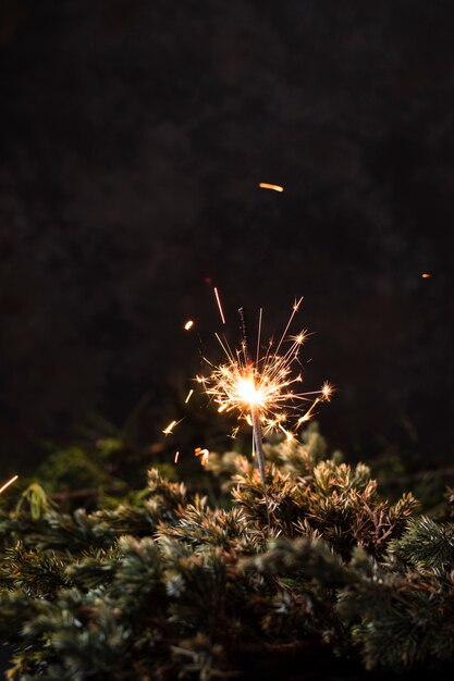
[request] Tell me if the sparkler stick at (262,385) is beyond 20 in from the camera. (Y/N)
[reply] Y
[request] Tell me if the point at (358,515) is beyond 10 in from the camera. (Y/N)
[reply] Y
[request] Tell me if the point at (170,500) is beyond 50 in from the camera. (Y/N)
[reply] N
[request] Tell me if the point at (439,564) is beyond 9.8 in from the camera. (Y/N)
[reply] Y
